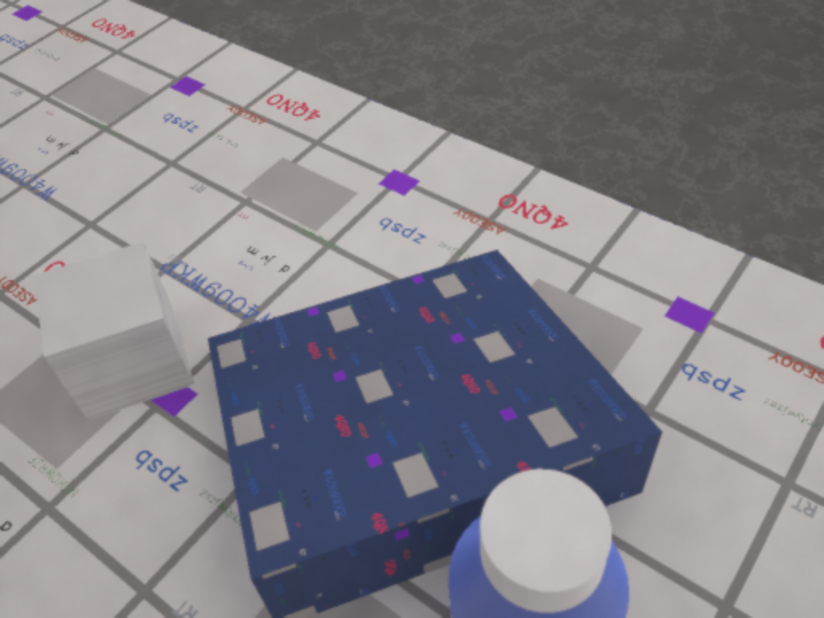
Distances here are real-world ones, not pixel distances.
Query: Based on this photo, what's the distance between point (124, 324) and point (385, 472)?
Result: 12.0 cm
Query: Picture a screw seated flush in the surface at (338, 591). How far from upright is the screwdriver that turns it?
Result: 90°
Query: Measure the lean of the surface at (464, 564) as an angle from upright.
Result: 26°
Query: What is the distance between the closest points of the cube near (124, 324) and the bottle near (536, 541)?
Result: 15.3 cm
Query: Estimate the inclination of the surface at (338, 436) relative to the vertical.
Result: 72°
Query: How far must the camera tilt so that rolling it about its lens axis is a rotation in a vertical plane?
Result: 50°
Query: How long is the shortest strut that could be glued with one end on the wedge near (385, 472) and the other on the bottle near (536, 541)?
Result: 1.8 cm
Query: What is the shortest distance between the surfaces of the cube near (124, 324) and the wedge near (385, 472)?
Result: 1.0 cm
